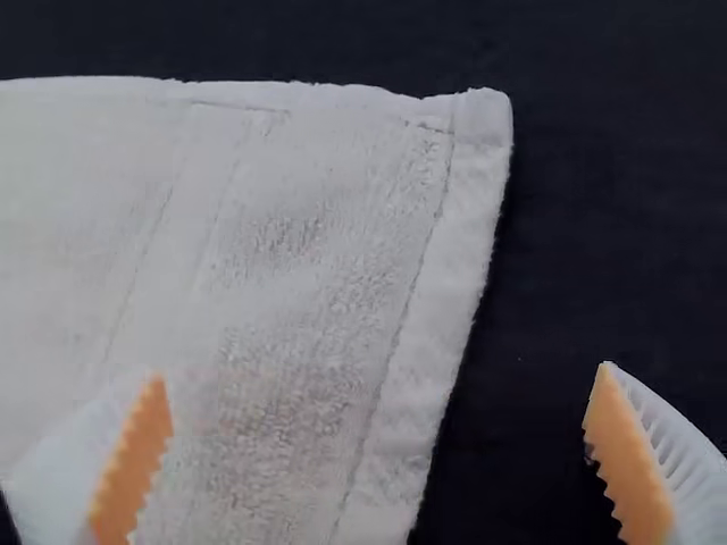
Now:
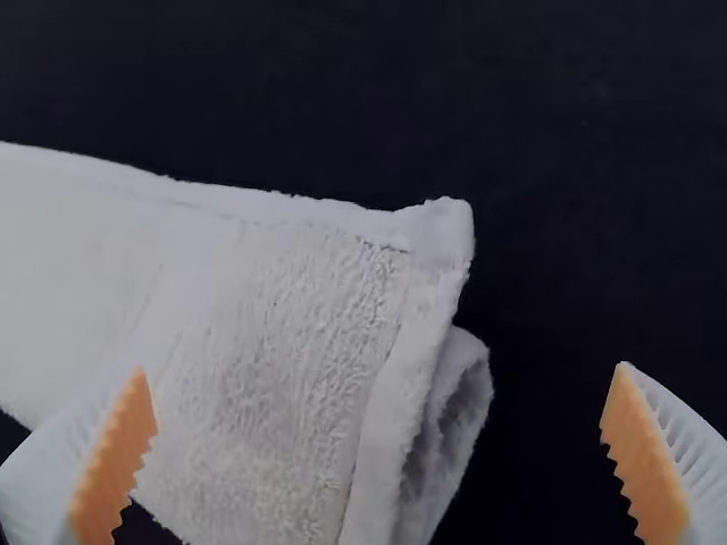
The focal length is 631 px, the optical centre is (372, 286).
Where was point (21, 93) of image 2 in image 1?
out of view
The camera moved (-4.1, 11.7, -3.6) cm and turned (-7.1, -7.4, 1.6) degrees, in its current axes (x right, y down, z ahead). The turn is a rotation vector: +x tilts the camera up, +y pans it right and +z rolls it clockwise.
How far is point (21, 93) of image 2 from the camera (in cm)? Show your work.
Match in image 1: out of view, so can't triangulate
Estimated depth: about 26.6 cm
